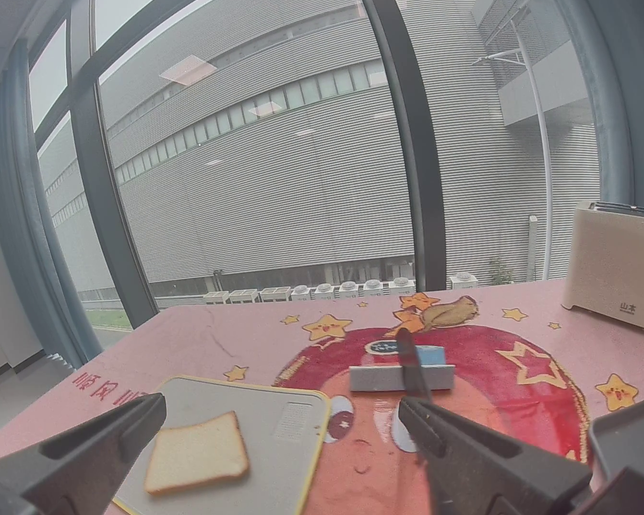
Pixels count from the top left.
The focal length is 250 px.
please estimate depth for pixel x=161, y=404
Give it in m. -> About 0.077 m
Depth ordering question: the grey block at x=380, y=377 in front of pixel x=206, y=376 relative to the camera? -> Yes
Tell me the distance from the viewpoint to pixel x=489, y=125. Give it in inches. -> About 26.6 in
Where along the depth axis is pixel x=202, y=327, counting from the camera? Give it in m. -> About 0.481 m
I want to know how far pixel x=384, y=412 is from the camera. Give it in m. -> About 0.233 m
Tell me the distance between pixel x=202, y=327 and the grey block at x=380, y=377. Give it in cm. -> About 39.1 cm
